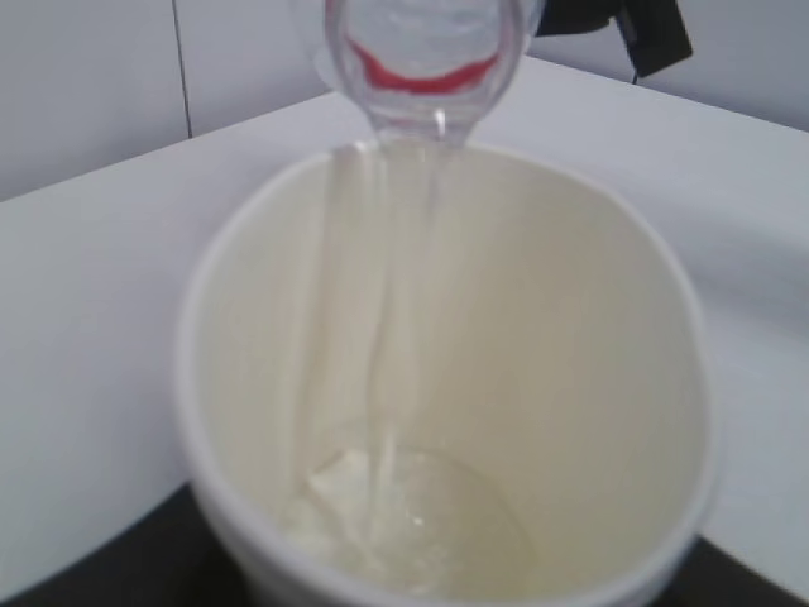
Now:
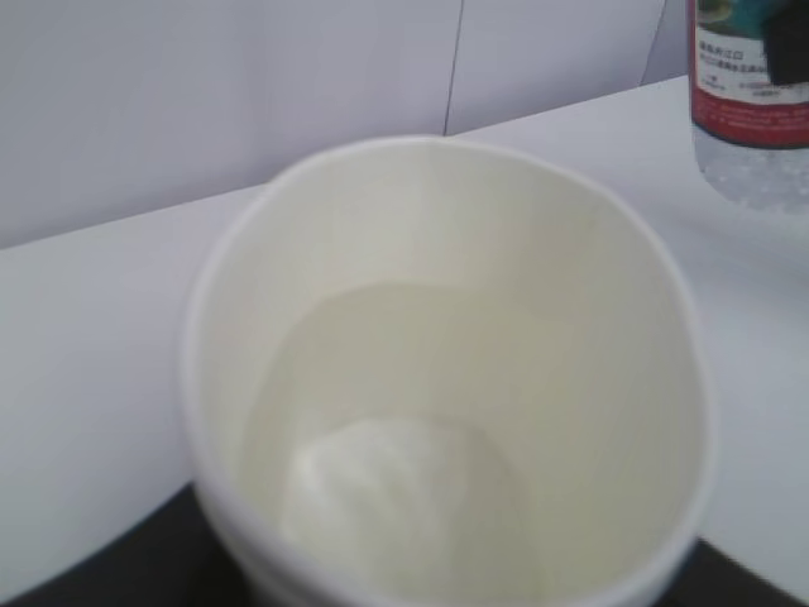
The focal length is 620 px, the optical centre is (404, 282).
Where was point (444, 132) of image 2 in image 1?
[188, 133]
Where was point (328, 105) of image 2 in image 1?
[13, 120]
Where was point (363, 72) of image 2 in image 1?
[53, 78]
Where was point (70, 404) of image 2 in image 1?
out of view
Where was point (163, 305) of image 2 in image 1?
out of view
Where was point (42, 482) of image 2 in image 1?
out of view
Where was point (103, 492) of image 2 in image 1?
out of view
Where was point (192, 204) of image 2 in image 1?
out of view
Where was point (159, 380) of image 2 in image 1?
out of view
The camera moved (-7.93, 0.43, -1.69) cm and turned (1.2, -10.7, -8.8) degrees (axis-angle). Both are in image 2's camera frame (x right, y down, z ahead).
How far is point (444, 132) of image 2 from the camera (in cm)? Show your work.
In image 1: (188, 133)
Lens distortion: small
Corrected for the turn = (188, 133) rotated by (-1.2, 10.7, 8.8) degrees = (334, 131)
Parallax in x = 334 - 444 = -110 px
Pixels from centre = 334 - 404 = -70 px
Depth = (focal length * move right - pixels from centre * move ahead) / parallax = (620 * (-7.93) - (-70) * (-1.69)) / (-110) = (-4916.6 - 118.3) / (-110) = -5034.9 / (-110) = 45.8 cm
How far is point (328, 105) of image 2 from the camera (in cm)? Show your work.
In image 1: (13, 120)
Lens distortion: small
Corrected for the turn = (13, 120) rotated by (-1.2, 10.7, 8.8) degrees = (185, 103)
Parallax in x = 185 - 328 = -143 px
Pixels from centre = 185 - 404 = -219 px
Depth = (focal length * move right - pixels from centre * move ahead) / parallax = (620 * (-7.93) - (-219) * (-1.69)) / (-143) = (-4916.6 - 370.11) / (-143) = -5286.71 / (-143) = 37.0 cm
